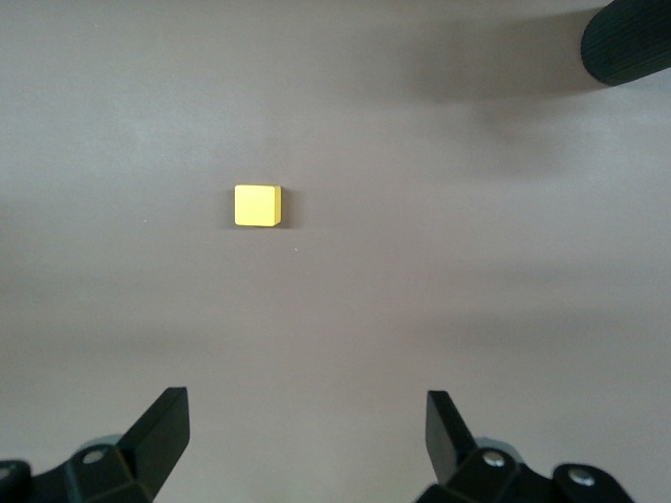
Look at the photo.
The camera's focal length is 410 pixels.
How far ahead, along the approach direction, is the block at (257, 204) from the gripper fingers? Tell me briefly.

347mm ahead.

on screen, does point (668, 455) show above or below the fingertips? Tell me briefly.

In the picture, point (668, 455) is below the fingertips.

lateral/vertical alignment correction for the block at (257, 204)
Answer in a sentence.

The offset is 85mm left and 80mm up.

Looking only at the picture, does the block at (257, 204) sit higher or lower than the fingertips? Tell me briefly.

In the picture, the block at (257, 204) appears higher than the fingertips.

